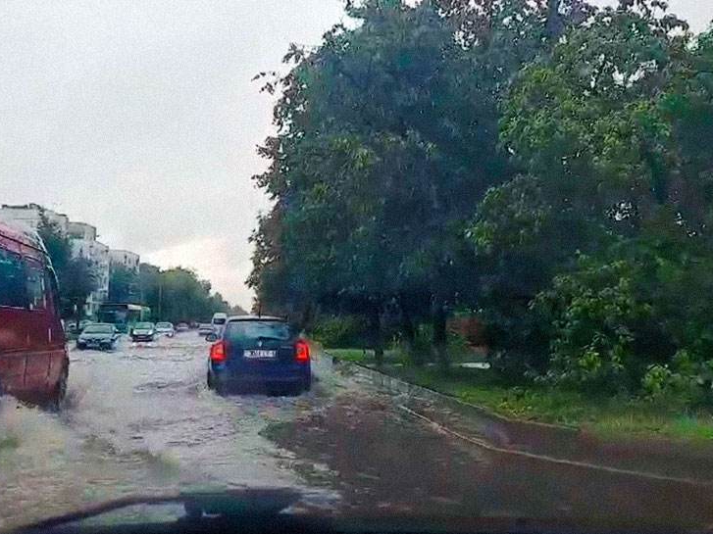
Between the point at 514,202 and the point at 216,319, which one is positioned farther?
the point at 216,319

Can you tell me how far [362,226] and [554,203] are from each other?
5.35 m

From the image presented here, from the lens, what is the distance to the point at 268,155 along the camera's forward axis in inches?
1132

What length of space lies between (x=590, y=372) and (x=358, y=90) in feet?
27.0

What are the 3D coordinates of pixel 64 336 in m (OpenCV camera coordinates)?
(-4.31, 1.03, 15.89)

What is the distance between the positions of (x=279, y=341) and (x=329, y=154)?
3.62 metres

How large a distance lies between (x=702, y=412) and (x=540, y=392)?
139 inches

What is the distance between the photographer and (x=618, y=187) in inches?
590

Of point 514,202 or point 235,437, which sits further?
point 514,202

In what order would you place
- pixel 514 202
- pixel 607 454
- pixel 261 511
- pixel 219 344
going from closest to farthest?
pixel 261 511
pixel 607 454
pixel 514 202
pixel 219 344

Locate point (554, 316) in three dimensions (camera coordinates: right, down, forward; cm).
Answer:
(290, 73, 1609)

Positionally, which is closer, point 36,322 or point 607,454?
point 607,454

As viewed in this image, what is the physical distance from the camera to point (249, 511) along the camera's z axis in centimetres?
515

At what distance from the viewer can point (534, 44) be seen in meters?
20.9

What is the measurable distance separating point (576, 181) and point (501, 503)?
8020mm

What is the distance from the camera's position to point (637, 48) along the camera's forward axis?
51.8 feet

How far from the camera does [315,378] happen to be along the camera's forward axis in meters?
25.6

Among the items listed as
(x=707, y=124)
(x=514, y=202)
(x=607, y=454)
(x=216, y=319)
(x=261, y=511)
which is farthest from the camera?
(x=216, y=319)

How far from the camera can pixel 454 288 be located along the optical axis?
21390 millimetres

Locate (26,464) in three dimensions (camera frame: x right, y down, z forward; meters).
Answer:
(-3.09, 1.86, 10.08)

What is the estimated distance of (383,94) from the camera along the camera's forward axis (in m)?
20.0

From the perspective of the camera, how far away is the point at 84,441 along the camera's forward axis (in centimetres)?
1216

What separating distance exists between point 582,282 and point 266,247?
24671 millimetres
